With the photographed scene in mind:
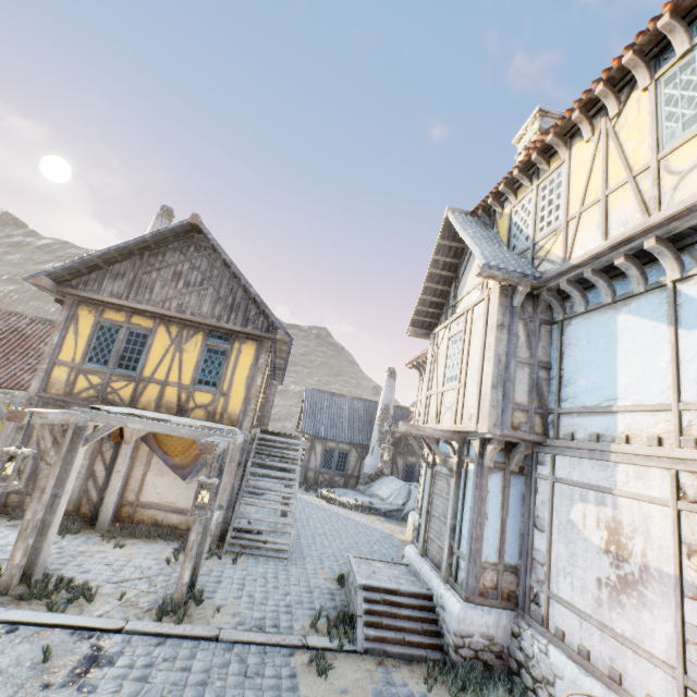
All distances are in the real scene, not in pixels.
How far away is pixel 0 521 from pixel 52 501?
3.72 m

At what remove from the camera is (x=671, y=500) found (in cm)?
430

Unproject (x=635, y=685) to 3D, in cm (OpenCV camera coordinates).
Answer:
(352, 413, 427)

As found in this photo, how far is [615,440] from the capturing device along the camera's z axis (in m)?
5.15

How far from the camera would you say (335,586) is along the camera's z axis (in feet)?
27.2

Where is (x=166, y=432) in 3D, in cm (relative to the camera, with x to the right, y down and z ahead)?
(-371, 172, 709)

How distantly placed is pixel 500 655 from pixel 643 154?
329 inches

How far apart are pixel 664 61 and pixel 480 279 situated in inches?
176

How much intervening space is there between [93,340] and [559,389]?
11.8 metres

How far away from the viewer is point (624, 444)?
197 inches

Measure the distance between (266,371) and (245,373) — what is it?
160cm

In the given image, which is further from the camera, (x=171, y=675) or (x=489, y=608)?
(x=489, y=608)

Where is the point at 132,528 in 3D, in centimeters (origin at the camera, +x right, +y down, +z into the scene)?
(-576, 480, 929)

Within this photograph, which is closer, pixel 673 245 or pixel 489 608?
pixel 673 245

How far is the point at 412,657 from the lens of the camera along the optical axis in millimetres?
5980

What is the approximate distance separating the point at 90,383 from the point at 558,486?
11.6 metres

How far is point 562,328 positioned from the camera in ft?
22.1

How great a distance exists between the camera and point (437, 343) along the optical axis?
10156mm

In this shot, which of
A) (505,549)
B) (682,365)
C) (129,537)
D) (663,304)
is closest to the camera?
(682,365)

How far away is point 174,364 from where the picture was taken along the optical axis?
10328 millimetres

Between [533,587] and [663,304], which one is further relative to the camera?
[533,587]

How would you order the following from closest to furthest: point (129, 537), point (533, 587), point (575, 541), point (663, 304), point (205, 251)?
point (663, 304)
point (575, 541)
point (533, 587)
point (129, 537)
point (205, 251)

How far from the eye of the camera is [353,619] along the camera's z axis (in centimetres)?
666
